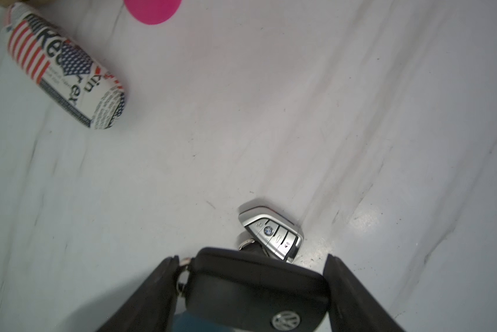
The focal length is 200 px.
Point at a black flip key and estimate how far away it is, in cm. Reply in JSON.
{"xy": [245, 291], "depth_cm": 7.9}
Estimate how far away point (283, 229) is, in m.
0.217
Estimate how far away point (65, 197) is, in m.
0.259
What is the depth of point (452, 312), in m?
0.220
